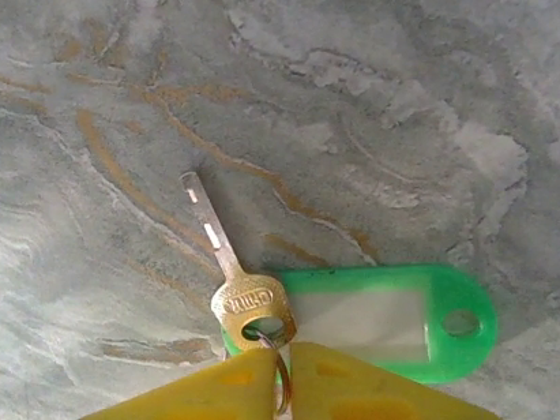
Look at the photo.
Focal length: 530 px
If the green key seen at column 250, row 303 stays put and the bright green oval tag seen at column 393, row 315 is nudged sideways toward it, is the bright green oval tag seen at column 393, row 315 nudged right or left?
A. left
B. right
A.

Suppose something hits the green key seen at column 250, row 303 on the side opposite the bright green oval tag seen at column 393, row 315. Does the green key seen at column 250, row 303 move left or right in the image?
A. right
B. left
A.

